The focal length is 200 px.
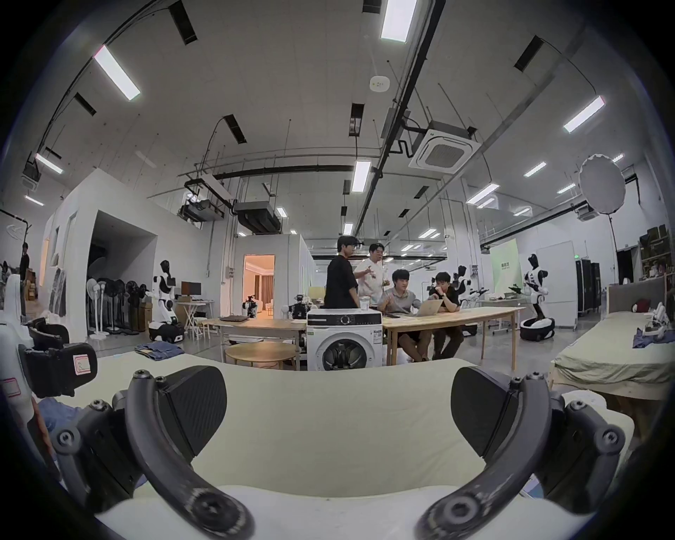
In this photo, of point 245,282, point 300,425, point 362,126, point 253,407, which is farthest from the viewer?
point 245,282

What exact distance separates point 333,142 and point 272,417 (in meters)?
6.107

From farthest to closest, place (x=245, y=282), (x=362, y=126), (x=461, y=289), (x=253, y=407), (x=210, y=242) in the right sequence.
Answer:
(x=245, y=282) > (x=210, y=242) > (x=362, y=126) > (x=461, y=289) > (x=253, y=407)

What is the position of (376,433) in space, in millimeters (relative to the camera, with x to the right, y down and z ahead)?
(109, 457, 430)

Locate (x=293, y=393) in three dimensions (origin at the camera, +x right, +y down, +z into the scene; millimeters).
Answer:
(-179, 500, 695)

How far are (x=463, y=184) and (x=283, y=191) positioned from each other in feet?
23.672

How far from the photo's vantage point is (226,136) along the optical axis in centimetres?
425.5

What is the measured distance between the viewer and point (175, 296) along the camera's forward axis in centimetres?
407.6

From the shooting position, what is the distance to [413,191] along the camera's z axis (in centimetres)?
763.3

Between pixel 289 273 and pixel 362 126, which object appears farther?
pixel 289 273

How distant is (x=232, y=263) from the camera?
617.9 cm

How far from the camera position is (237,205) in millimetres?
4998

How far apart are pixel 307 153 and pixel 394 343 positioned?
5.769 m

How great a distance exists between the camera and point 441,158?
9.370ft

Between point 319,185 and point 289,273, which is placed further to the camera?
point 319,185

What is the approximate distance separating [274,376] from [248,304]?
2871 millimetres

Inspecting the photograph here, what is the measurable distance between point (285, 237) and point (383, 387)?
639.7cm

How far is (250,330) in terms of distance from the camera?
1.492 m

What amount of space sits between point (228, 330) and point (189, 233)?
16.650ft

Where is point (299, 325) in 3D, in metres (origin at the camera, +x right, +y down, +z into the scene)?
(-0.322, 0.462, 1.609)

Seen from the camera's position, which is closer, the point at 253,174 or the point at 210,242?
the point at 253,174

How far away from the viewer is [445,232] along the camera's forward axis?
6552mm

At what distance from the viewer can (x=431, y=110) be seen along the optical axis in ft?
11.262
